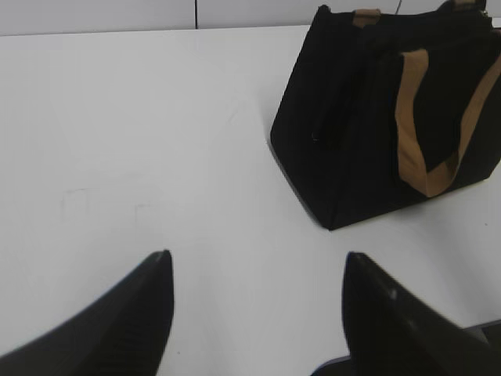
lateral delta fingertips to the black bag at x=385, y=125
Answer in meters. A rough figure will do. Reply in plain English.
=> The left/right gap between the gripper fingers and the black bag at x=385, y=125 measures 0.11 m to the right.
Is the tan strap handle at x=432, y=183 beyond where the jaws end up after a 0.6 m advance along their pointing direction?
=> Nope
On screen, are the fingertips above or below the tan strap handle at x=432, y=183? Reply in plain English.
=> In the photo, the fingertips are below the tan strap handle at x=432, y=183.
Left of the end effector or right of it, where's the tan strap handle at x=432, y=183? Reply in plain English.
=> To reach the tan strap handle at x=432, y=183, the hand has to go right.
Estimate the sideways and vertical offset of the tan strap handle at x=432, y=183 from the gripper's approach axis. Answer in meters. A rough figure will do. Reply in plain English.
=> To center the tan strap handle at x=432, y=183 on the tool axis, the gripper moves 0.17 m to the right and 0.07 m down.
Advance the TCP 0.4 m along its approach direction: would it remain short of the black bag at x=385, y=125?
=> Nope
